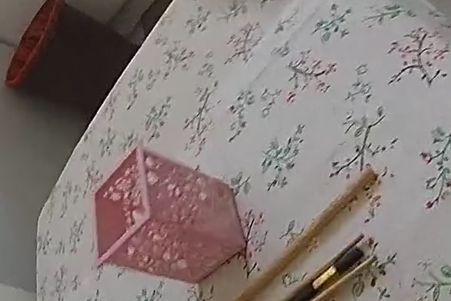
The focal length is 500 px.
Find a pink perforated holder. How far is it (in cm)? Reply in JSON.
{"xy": [164, 219], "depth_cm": 35.3}
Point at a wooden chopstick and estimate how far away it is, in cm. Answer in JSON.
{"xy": [366, 176], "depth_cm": 33.5}
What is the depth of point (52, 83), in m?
1.10
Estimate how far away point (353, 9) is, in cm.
39.3
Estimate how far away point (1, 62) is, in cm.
121.2
